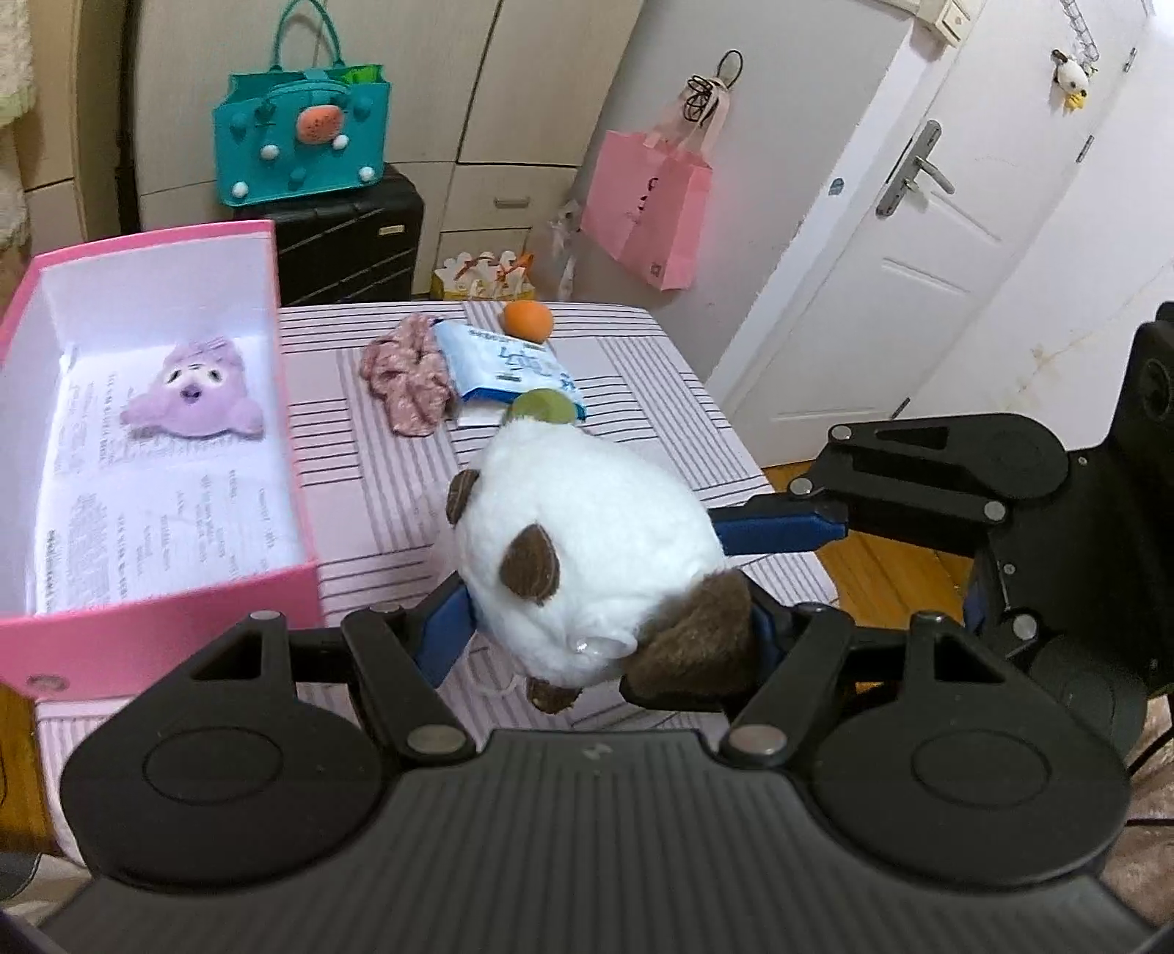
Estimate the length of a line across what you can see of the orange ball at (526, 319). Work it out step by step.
Real size ≈ 5.0 cm
Edges: (502, 313), (553, 326)
Size in pixels = √((553 − 502)² + (326 − 313)²) = 53 px
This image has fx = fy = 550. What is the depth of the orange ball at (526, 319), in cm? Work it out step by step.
Distance from the camera = focal length × real size ÷ size in pixels = 550 × 5.0 ÷ 53 = 51.9 cm
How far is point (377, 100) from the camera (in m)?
0.711
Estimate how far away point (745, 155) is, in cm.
87.9
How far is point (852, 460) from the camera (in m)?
0.168
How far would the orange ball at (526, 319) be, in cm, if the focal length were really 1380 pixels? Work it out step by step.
Distance from the camera = focal length × real size ÷ size in pixels = 1380 × 5.0 ÷ 53 = 130.2 cm
